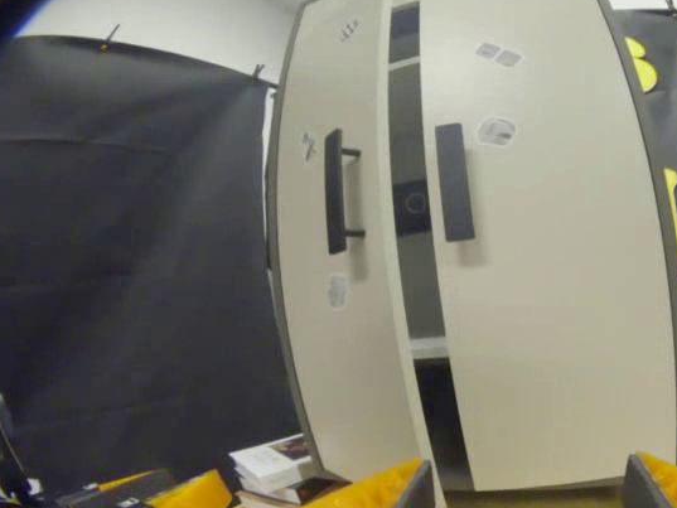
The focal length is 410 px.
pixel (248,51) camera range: 1247 mm.
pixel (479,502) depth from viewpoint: 540 mm.
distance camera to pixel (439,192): 409 mm.
